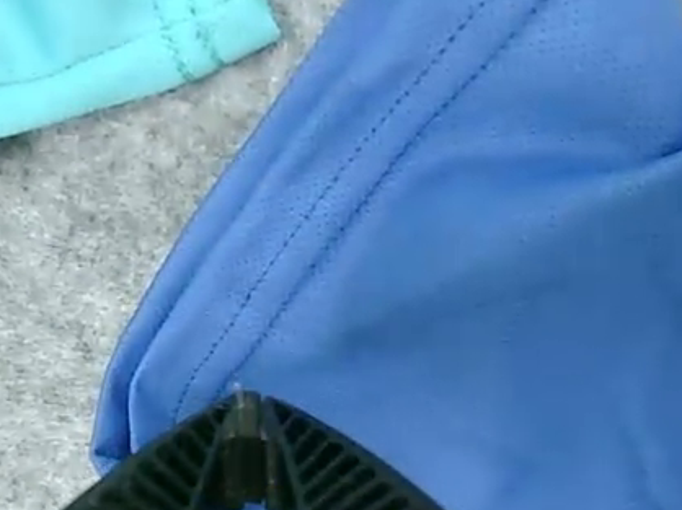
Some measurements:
Operator: What distance separates point (320, 157) from the camera, in centimetres?
Robot: 13.7 cm
Operator: Depth of point (568, 248) from the viewer, in centimetres?
Robot: 14.6 cm
Operator: Estimate the camera's range to point (509, 70). Give it in centimetres.
Robot: 13.4 cm
Operator: Distance from camera to point (180, 359): does it exceed 7.3 cm? True or false?
Robot: true
Operator: how far away is point (289, 346) from the camera in this shot
Give it in centimetres.
Robot: 15.0 cm
Operator: What depth would a depth sensor at the camera report for point (139, 168), in centimetres?
Robot: 14.8 cm
Operator: depth from camera for point (673, 13)
Give it in centimetres.
Robot: 13.3 cm
